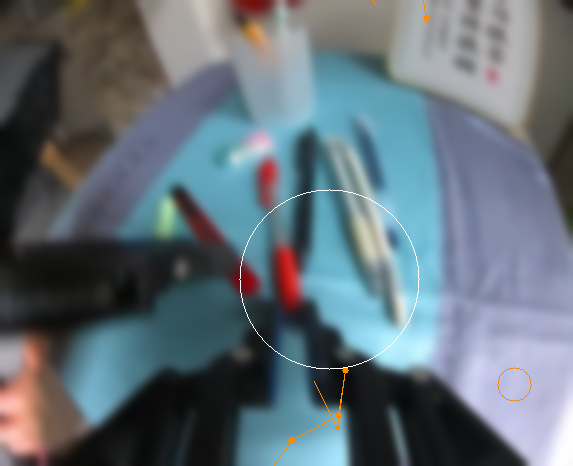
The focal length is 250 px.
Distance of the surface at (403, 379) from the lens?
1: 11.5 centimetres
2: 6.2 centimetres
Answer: 2
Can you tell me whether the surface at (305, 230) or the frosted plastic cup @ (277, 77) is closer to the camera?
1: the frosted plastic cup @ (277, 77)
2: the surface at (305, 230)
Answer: 2
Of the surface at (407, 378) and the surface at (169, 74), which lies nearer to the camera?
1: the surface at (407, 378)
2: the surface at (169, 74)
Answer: 1
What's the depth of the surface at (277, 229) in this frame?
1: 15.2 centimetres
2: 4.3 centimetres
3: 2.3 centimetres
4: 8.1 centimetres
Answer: 1
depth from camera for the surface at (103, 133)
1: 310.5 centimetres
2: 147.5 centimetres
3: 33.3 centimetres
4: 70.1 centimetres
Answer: 2
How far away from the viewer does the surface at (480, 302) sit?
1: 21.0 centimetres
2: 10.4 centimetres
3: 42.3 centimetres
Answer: 2
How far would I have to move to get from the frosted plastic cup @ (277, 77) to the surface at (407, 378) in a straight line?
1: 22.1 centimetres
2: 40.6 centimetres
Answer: 1
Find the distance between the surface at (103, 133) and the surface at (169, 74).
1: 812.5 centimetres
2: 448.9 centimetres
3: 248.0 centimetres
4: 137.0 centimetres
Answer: 4
